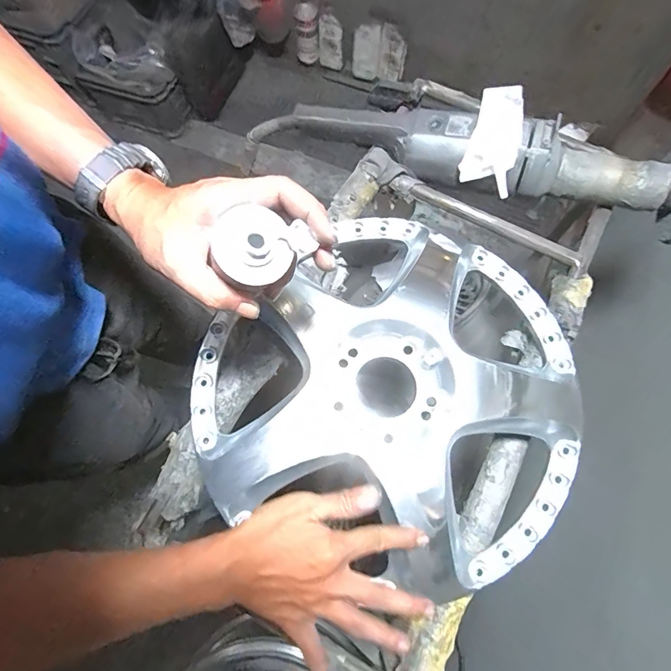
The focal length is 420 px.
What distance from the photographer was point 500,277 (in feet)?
1.721

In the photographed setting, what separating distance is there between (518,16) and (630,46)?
0.329 meters

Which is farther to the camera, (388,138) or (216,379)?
(388,138)

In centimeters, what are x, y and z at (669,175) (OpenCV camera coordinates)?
(41.3, -19.8, 51.8)

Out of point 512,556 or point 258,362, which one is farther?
point 258,362

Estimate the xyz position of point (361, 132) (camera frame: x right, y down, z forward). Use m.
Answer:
(0.037, -0.289, 0.597)

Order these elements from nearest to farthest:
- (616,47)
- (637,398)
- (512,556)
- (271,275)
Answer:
(271,275) < (512,556) < (637,398) < (616,47)

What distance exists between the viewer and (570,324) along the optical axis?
1.682 ft

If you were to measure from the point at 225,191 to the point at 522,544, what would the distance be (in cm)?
44.2

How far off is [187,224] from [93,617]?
28.7cm

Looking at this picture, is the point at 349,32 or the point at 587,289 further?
the point at 349,32

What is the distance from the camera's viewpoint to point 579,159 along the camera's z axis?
550mm

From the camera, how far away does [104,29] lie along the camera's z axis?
1318 mm

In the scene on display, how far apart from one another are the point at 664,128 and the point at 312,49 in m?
1.275

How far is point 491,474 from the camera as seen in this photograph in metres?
0.475

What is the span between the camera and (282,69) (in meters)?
1.568

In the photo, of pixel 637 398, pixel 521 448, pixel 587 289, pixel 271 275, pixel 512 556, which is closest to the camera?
pixel 271 275

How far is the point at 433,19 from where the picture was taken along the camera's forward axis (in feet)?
4.399

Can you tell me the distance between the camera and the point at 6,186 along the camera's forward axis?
0.276 m

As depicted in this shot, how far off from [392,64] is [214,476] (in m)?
1.475

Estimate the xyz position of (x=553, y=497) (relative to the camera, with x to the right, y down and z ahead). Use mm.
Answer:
(234, 173, 448)

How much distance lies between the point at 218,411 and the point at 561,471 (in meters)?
0.389

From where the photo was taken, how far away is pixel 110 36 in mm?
1327
